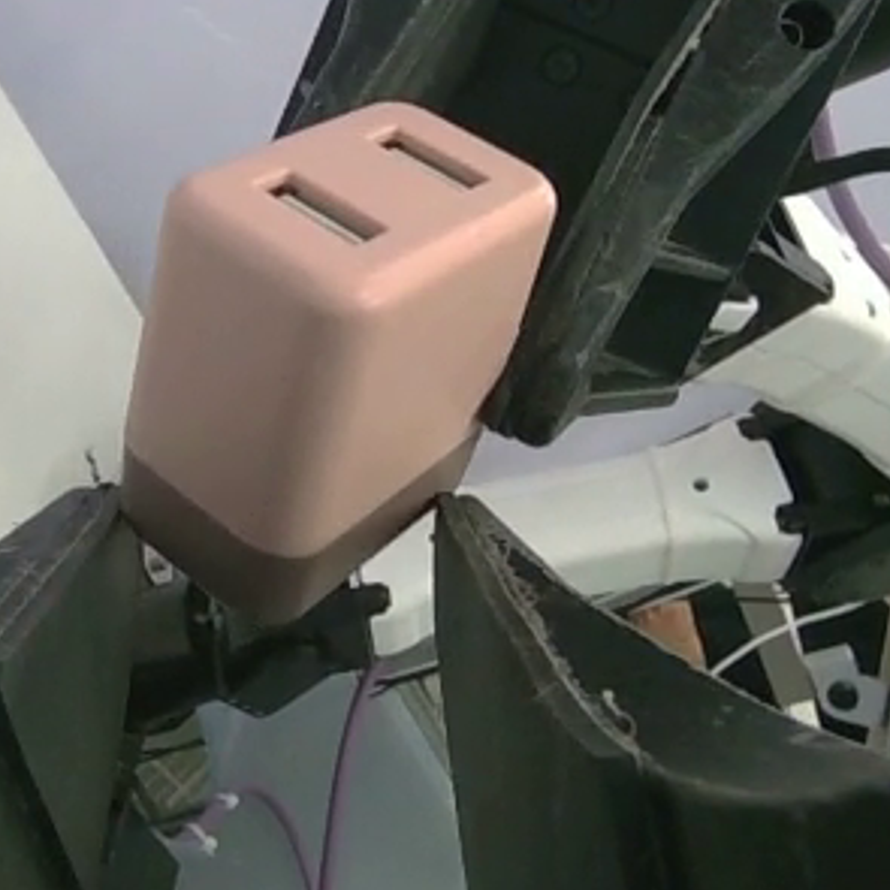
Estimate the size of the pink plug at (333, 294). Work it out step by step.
Actual size ≈ 5.9 cm
Endpoints: (229, 609), (398, 102)
Apparent size = sqrt((398 - 229)^2 + (609 - 102)^2) = 534 px
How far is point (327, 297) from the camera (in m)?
0.10
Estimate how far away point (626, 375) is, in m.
0.20
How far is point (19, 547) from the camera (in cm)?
11.5
